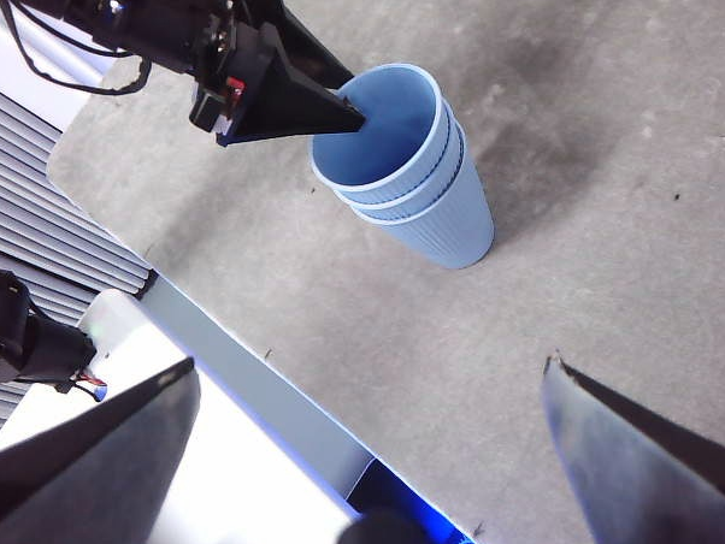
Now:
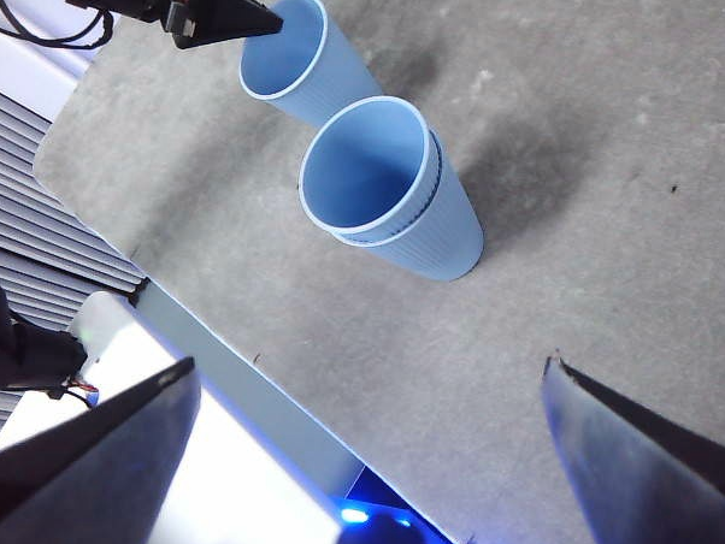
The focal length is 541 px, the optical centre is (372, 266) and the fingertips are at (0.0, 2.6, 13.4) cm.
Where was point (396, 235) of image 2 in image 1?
[413, 216]
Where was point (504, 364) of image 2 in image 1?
[512, 359]
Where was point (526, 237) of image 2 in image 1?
[536, 241]
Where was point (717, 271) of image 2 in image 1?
[717, 273]
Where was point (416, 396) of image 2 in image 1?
[425, 390]
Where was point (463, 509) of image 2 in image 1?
[471, 499]
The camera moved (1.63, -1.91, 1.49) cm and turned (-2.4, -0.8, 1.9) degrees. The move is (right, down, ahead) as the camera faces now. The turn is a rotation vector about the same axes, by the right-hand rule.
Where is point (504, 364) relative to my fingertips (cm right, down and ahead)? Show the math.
Match in image 1: (512, 359)
Lens distortion: small
Corrected for the turn = (512, 359) rotated by (2.4, 0.8, -1.9) degrees = (522, 331)
Shift in y = 331 - 364 = -33 px
Pixels from centre = 331 - 266 = 65 px
Depth = (focal length * move down - pixels from centre * move ahead) / shift = (541 * (-1.91) - 65 * 1.49) / (-33) = (-1033.31 - 96.85) / (-33) = -1130.16 / (-33) = 34.2 cm
Right of the camera = (x - centre x) * depth / focal length = (504 - 372) * 34.2 / 541 = 8.3 cm
Down from the camera = (y - centre y) * depth / focal length = (364 - 266) * 34.2 / 541 = 6.2 cm
Offset = (right, down, depth) - fingertips = (8.3, 6.2, 34.2) - (0.0, 2.6, 13.4) = (8.3, 3.6, 20.8) cm
Between the fingers? no
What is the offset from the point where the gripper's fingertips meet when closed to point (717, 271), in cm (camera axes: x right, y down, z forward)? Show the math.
Match in image 1: (717, 273)
Lens distortion: small
Corrected for the turn = (717, 273) rotated by (2.4, 0.8, -1.9) degrees = (728, 239)
Shift in y = 239 - 271 = -32 px
Pixels from centre = 239 - 266 = -27 px
Depth = (focal length * move down - pixels from centre * move ahead) / shift = (541 * (-1.91) - (-27) * 1.49) / (-32) = (-1033.31 - (-40.23)) / (-32) = -993.08 / (-32) = 31.0 cm
Right of the camera: about 19.6 cm
Down from the camera: about 0.3 cm
Offset = (right, down, depth) - fingertips = (19.6, 0.3, 31.0) - (0.0, 2.6, 13.4) = (19.6, -2.3, 17.6) cm
Between the fingers? no
